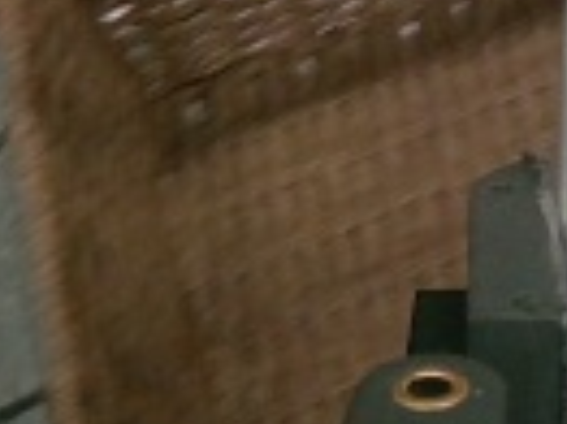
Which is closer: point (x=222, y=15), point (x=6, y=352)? Point (x=222, y=15).
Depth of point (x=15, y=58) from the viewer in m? 0.242 m.
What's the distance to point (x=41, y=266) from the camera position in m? 0.210 m.
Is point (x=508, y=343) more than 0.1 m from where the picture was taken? No.
